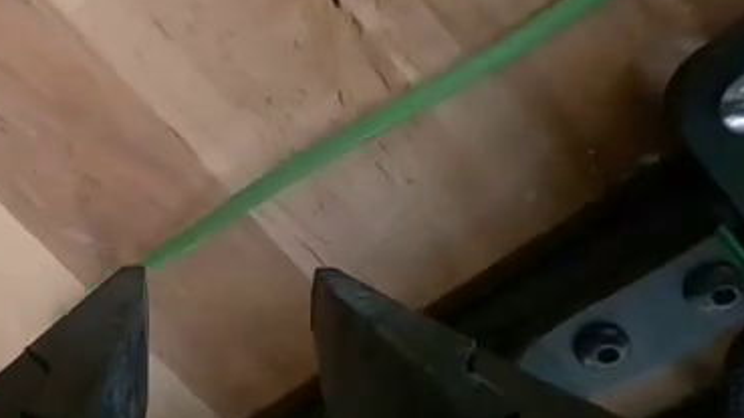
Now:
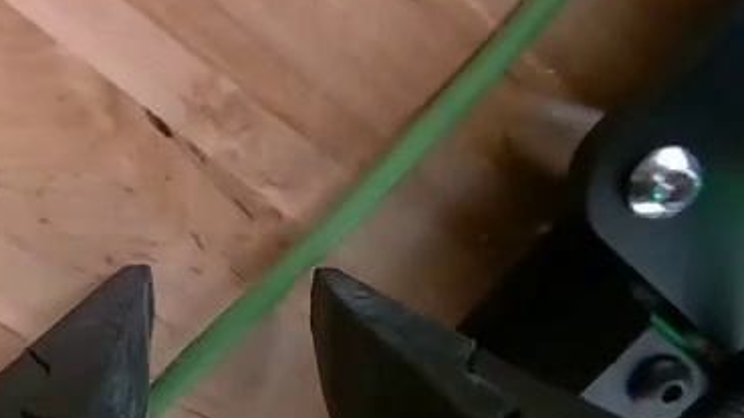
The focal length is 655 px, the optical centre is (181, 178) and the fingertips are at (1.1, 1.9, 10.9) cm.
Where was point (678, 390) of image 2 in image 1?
[731, 295]
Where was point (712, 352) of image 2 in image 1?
out of view
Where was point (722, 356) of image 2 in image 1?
out of view
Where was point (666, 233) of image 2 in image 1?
out of view
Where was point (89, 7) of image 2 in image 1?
out of view
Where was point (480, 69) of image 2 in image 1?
out of view
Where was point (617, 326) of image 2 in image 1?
[688, 230]
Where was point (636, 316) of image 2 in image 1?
[706, 223]
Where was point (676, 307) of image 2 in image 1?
out of view
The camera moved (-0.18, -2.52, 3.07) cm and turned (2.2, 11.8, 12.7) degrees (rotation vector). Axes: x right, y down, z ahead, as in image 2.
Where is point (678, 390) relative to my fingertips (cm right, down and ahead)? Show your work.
In image 1: (731, 295)
Lens distortion: small
With the camera's turn undone = (731, 295) rotated by (-2.2, -11.8, -12.7) degrees = (547, 209)
Disparity in y = 209 − 390 = -181 px
Pixels from centre = 209 − 178 = 31 px
Depth = (focal length × move down − pixels from centre × move ahead) ÷ disparity = (655 × (-2.52) − 31 × 3.07) ÷ (-181) = (-1650.6 − 95.17) ÷ (-181) = -1745.77 ÷ (-181) = 9.6 cm
Right of the camera = (x − centre x) × depth ÷ focal length = (678 − 181) × 9.6 ÷ 655 = 7.3 cm
Down from the camera = (y − centre y) × depth ÷ focal length = (390 − 178) × 9.6 ÷ 655 = 3.1 cm
Offset = (right, down, depth) − fingertips = (7.3, 3.1, 9.6) − (1.1, 1.9, 10.9) = (6.2, 1.2, -1.3) cm
Is that point where the fingertips would close? no
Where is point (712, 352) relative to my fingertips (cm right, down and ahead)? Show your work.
In image 1: out of view, so can't triangulate
Depth by eye ≈ 9.7 cm
Right of the camera = (x − centre x) × depth ÷ focal length = (712 − 181) × 9.7 ÷ 655 = 7.9 cm
Down from the camera = (y − centre y) × depth ÷ focal length = (352 − 178) × 9.7 ÷ 655 = 2.6 cm
Offset = (right, down, depth) − fingertips = (7.9, 2.6, 9.7) − (1.1, 1.9, 10.9) = (6.8, 0.7, -1.2) cm
Is that point where the fingertips would close? no
